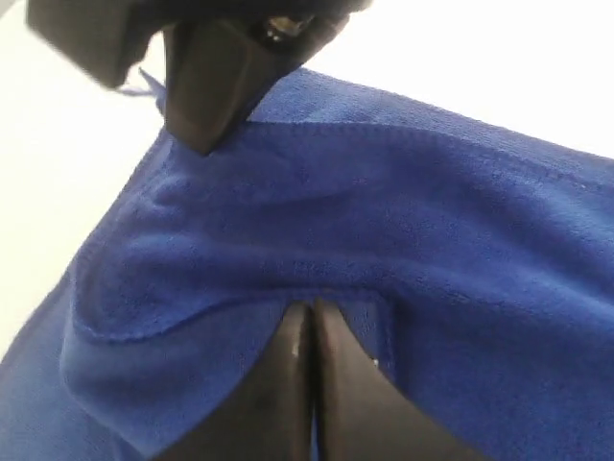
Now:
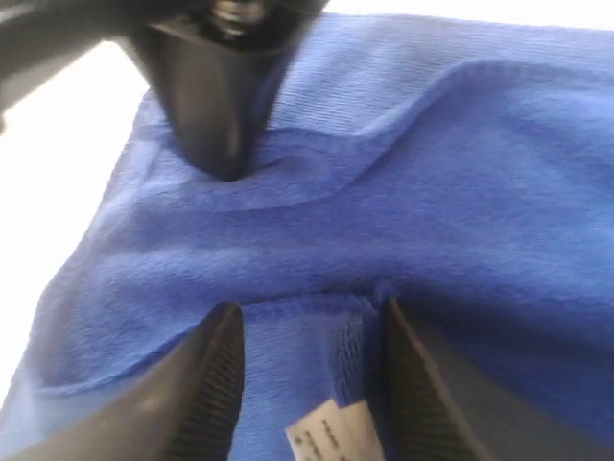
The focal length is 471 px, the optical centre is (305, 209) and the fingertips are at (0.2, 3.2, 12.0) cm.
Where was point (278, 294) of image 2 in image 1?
[290, 283]
